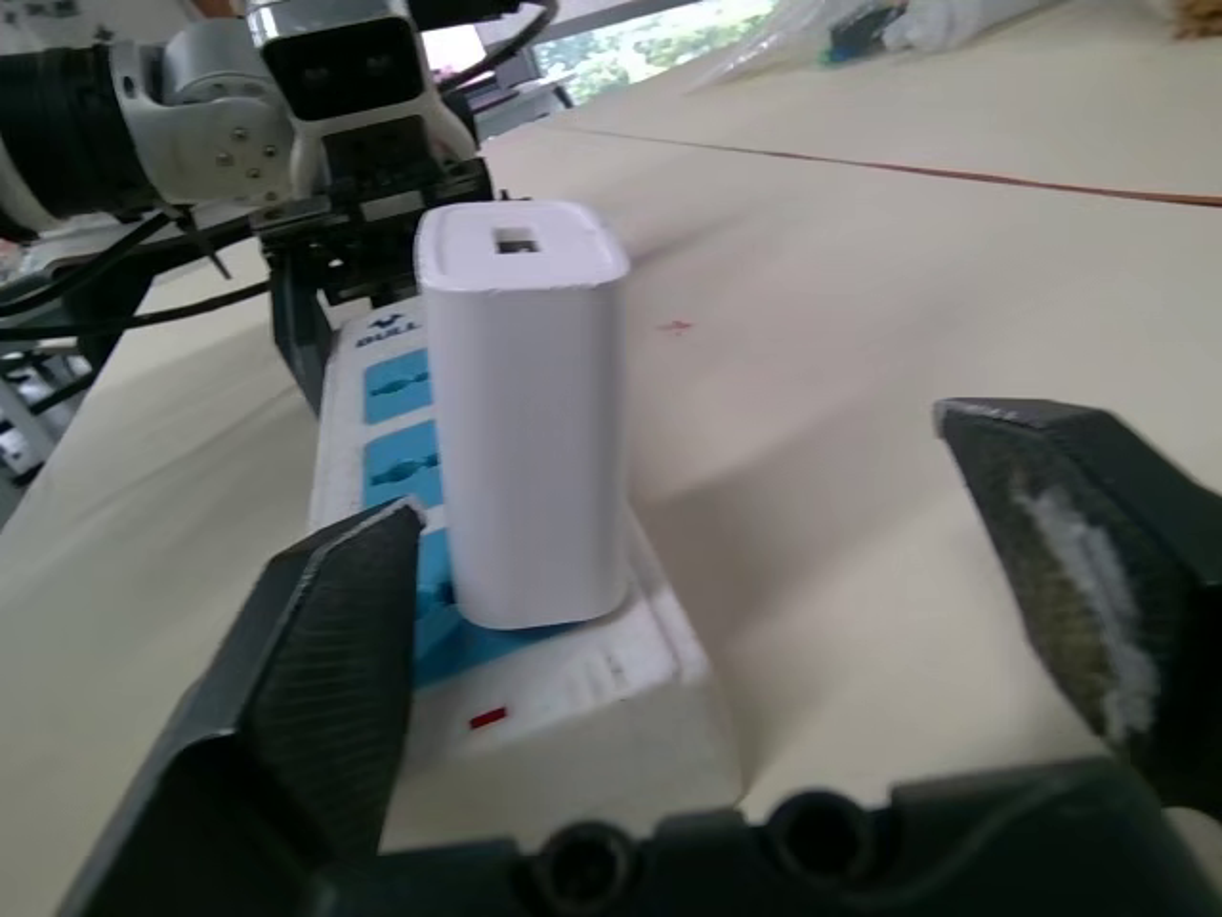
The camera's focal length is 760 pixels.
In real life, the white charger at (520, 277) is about 2 inches long.
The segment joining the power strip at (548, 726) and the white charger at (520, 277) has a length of 2 inches.
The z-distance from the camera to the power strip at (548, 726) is 3 inches.
